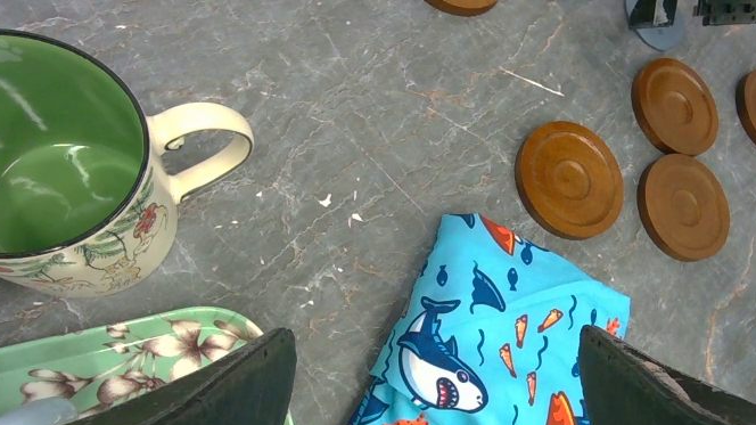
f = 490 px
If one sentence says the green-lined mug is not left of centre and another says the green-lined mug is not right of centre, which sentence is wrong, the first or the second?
the first
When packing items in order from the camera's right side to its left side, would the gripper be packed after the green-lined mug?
no
